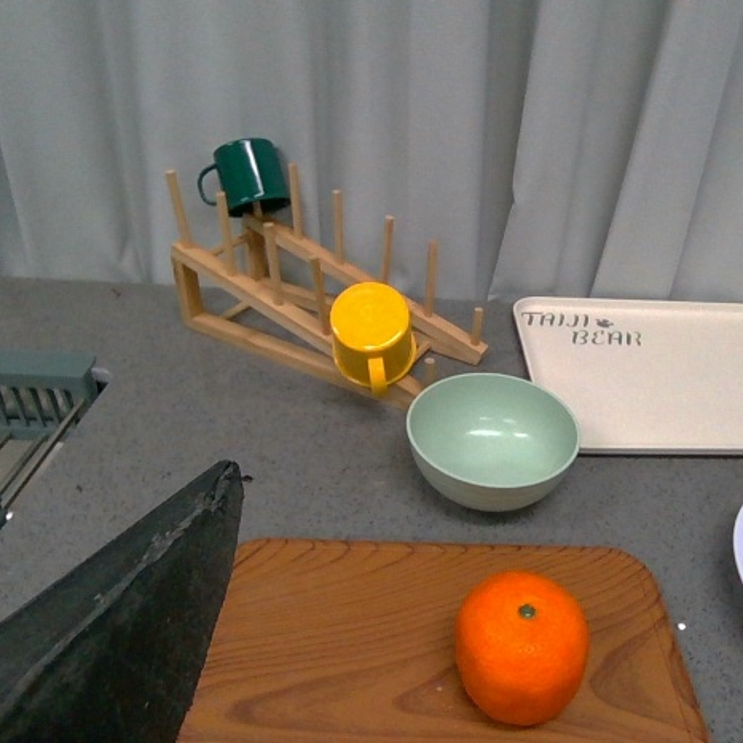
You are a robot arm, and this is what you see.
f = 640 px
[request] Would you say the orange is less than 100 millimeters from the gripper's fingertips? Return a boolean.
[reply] False
